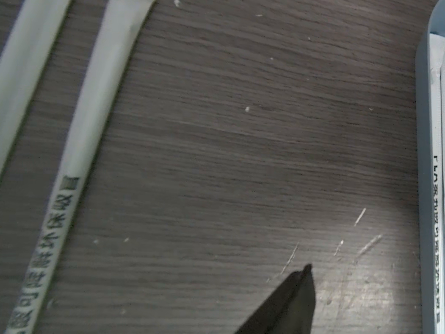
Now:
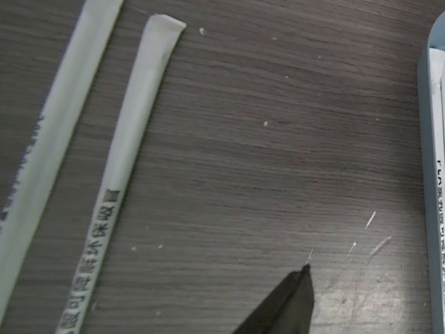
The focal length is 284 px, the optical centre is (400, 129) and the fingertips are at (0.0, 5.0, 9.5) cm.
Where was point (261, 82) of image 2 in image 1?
[243, 63]
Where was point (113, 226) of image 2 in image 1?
[72, 216]
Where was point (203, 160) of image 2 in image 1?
[176, 146]
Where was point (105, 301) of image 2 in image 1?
[63, 298]
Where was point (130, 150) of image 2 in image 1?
[92, 132]
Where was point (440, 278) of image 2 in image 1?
[433, 281]
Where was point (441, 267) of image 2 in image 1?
[434, 269]
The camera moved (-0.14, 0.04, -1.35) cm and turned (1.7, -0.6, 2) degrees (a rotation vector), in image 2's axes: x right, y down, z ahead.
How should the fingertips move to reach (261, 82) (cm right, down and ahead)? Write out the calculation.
Match in image 1: (243, 63)
Lens distortion: small
Corrected for the turn = (243, 63) rotated by (-1.7, 0.6, -2) degrees = (246, 78)
Shift in x = 246 - 261 = -15 px
Pixels from centre = 246 - 400 = -154 px
Depth = (focal length * move right - pixels from centre * move ahead) / shift = (284 * (-0.14) - (-154) * (-1.35)) / (-15) = (-39.76 - 207.9) / (-15) = -247.66 / (-15) = 16.5 cm
Right of the camera = (x - centre x) * depth / focal length = (261 - 400) * 16.5 / 284 = -8.1 cm
Down from the camera = (y - centre y) * depth / focal length = (82 - 129) * 16.5 / 284 = -2.7 cm
From the fingertips = (right, down, depth) - fingertips = (-8.1, -2.7, 16.5) - (0.0, 5.0, 9.5) = (-8.1, -7.7, 7.0) cm
Would closing now pinch that exact spot? no
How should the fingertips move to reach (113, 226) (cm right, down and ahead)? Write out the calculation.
Match in image 1: (72, 216)
Lens distortion: small
Corrected for the turn = (72, 216) rotated by (-1.7, 0.6, -2) degrees = (79, 236)
Shift in x = 79 - 113 = -34 px
Pixels from centre = 79 - 400 = -321 px
Depth = (focal length * move right - pixels from centre * move ahead) / shift = (284 * (-0.14) - (-321) * (-1.35)) / (-34) = (-39.76 - 433.35) / (-34) = -473.11 / (-34) = 13.9 cm
Right of the camera ~ -14.1 cm
Down from the camera ~ 4.5 cm
From the fingertips = (right, down, depth) - fingertips = (-14.1, 4.5, 13.9) - (0.0, 5.0, 9.5) = (-14.1, -0.5, 4.4) cm
Would closing now pinch that exact spot? no
